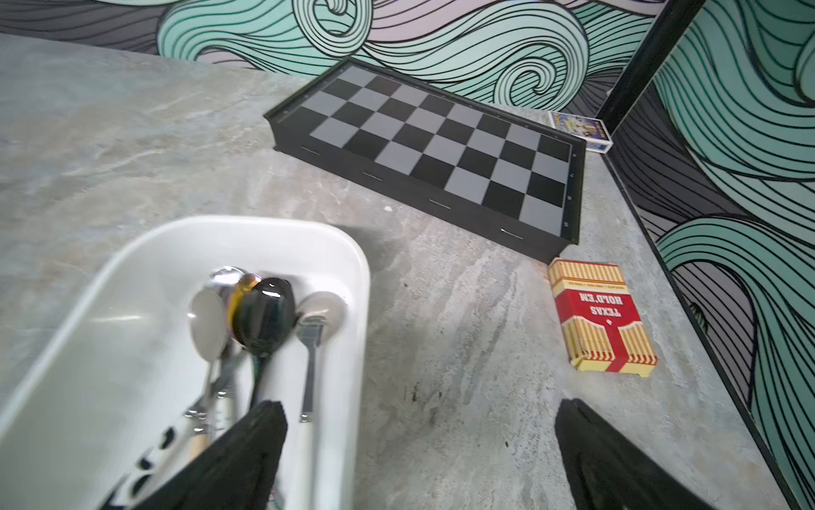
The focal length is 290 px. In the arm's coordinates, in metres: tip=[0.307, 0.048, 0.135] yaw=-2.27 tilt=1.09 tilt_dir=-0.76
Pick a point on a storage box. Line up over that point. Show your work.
Storage box: at (604, 330)
Where the gripper would land: (391, 444)
Gap right in the image ≈ 0.179 m
Gap up in the image ≈ 0.081 m
Image right, in the arm's axes = (cos(yaw), sin(yaw)) = (cos(-2.27), sin(-2.27)) = (-0.644, -0.765)
Image up, in the arm's axes = (-sin(yaw), cos(yaw)) = (0.765, -0.644)
Move = gap right × image right + gap up × image up = 0.179 × (-0.644, -0.765) + 0.081 × (0.765, -0.644) = (-0.053, -0.189) m
New position = tip + move = (0.307, 0.048) + (-0.053, -0.189) = (0.254, -0.141) m
Distance to move = √((-0.053)² + (-0.189)²) = 0.196 m
Lined up to begin with (within 0.02 m)? 0.196 ≥ 0.02, so no
